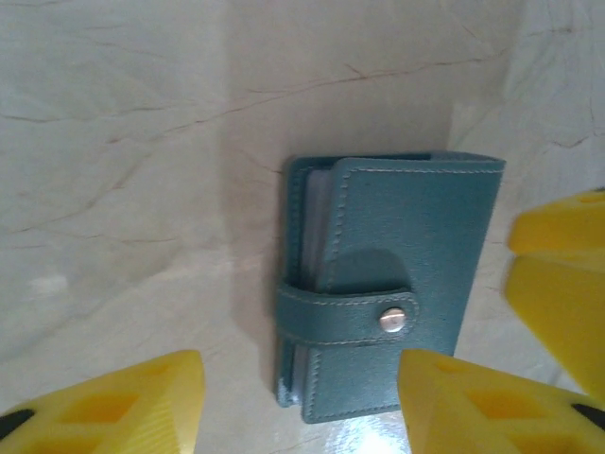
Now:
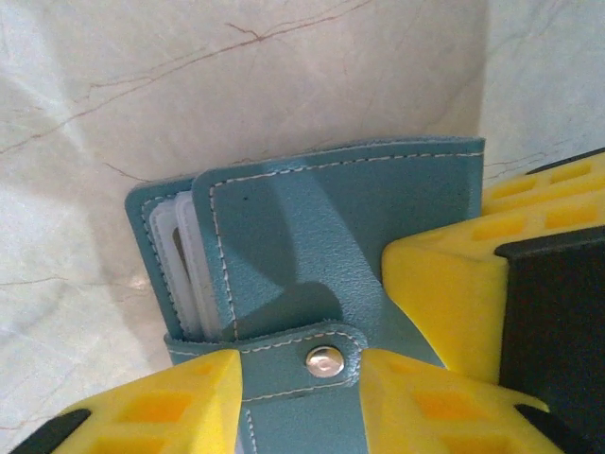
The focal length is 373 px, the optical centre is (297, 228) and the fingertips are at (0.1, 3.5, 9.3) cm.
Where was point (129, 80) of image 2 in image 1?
[275, 91]
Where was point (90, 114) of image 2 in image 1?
[241, 111]
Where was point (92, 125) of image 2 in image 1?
[240, 118]
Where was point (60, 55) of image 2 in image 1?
[232, 66]
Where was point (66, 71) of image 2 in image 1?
[234, 77]
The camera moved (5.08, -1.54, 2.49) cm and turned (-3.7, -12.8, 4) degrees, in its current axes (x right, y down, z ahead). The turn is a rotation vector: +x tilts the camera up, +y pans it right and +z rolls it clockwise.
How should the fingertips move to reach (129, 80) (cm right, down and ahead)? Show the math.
Same point in image 1: (275, 91)
Lens distortion: small
With the camera's turn undone = (275, 91) rotated by (3.7, 12.8, -4) degrees = (349, 60)
Shift in x = 349 - 129 = 220 px
Pixels from centre = 349 - 297 = 52 px
Depth = (focal length * move right - pixels from centre * move ahead) / shift = (373 * 5.08 - 52 * 2.49) / 220 = (1894.84 - 129.48) / 220 = 1765.36 / 220 = 8.0 cm
Right of the camera = (x - centre x) * depth / focal length = (129 - 297) * 8.0 / 373 = -3.6 cm
Down from the camera = (y - centre y) * depth / focal length = (80 - 228) * 8.0 / 373 = -3.2 cm
Offset = (right, down, depth) - fingertips = (-3.6, -3.2, 8.0) - (0.1, 3.5, 9.3) = (-3.7, -6.7, -1.3) cm
Between the fingers? no
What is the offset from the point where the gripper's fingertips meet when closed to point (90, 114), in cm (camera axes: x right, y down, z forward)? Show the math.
Same point in image 1: (241, 111)
Lens distortion: small
With the camera's turn undone = (241, 111) rotated by (3.7, 12.8, -4) degrees = (315, 87)
Shift in x = 315 - 90 = 225 px
Pixels from centre = 315 - 297 = 18 px
Depth = (focal length * move right - pixels from centre * move ahead) / shift = (373 * 5.08 - 18 * 2.49) / 225 = (1894.84 - 44.82) / 225 = 1850.02 / 225 = 8.2 cm
Right of the camera = (x - centre x) * depth / focal length = (90 - 297) * 8.2 / 373 = -4.6 cm
Down from the camera = (y - centre y) * depth / focal length = (114 - 228) * 8.2 / 373 = -2.5 cm
Offset = (right, down, depth) - fingertips = (-4.6, -2.5, 8.2) - (0.1, 3.5, 9.3) = (-4.7, -6.0, -1.1) cm
Between the fingers? no
